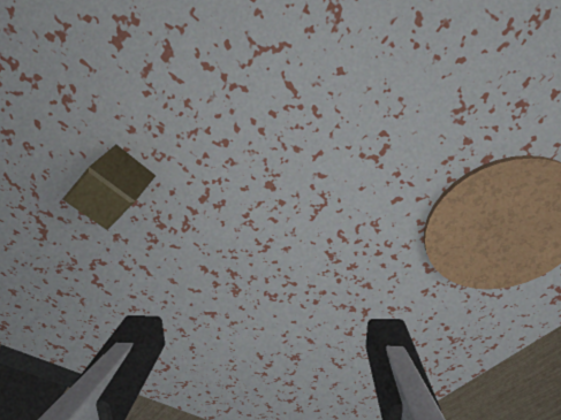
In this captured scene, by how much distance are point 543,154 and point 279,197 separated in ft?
0.464

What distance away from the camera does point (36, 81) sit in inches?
7.40

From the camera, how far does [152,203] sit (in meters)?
0.221

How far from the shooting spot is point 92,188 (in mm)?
182

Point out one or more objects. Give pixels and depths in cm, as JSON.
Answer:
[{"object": "coaster", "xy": [508, 222], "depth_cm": 20.1}, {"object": "block", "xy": [110, 186], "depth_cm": 18.1}]

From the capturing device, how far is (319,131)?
0.187 metres

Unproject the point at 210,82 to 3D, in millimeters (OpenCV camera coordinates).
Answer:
(-33, -61, 180)

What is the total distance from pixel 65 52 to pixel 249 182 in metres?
0.105

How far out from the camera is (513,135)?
0.178m

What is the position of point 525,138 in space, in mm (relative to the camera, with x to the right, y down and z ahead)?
(125, -36, 179)

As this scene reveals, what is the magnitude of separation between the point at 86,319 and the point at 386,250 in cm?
22.3

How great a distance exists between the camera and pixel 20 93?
0.631ft

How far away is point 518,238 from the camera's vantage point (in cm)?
20.6

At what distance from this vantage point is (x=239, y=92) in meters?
0.181
